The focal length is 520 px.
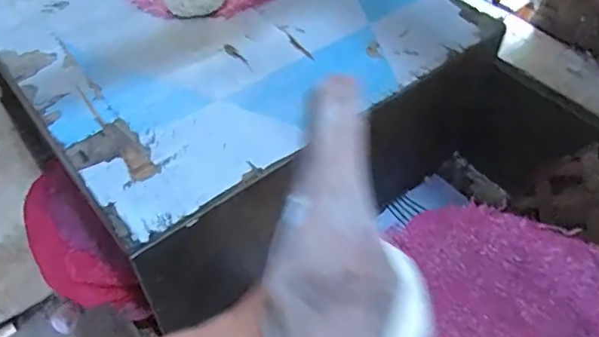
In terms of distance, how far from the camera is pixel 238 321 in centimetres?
30.0

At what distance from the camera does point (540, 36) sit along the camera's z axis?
34.14 inches

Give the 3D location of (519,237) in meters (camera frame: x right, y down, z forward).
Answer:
(0.203, 0.064, 0.500)

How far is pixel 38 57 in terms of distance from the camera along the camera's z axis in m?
0.608

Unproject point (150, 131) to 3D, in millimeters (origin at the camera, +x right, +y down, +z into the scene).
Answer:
(-157, -39, 533)

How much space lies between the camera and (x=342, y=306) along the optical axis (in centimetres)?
25.0

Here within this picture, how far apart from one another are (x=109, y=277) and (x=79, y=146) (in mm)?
216

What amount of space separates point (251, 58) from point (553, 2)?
0.537m

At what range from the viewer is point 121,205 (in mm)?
473

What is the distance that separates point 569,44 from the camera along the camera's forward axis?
862mm

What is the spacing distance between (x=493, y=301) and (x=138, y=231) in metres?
0.318

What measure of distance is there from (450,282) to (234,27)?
1.309ft

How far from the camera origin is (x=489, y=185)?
0.806m

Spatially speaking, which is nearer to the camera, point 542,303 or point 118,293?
point 542,303

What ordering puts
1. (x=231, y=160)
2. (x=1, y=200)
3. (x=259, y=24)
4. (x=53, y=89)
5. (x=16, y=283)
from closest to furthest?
1. (x=231, y=160)
2. (x=53, y=89)
3. (x=259, y=24)
4. (x=1, y=200)
5. (x=16, y=283)

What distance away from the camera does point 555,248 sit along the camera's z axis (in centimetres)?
49.3

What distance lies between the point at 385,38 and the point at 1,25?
0.485m

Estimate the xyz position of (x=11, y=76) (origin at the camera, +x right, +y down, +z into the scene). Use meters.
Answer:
(-0.324, -0.103, 0.559)

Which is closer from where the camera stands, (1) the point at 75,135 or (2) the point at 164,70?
(1) the point at 75,135

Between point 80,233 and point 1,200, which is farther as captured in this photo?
point 1,200

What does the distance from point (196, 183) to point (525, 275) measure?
12.25 inches

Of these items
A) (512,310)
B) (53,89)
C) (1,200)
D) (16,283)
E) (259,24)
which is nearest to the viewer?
(512,310)

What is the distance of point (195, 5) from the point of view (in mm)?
676
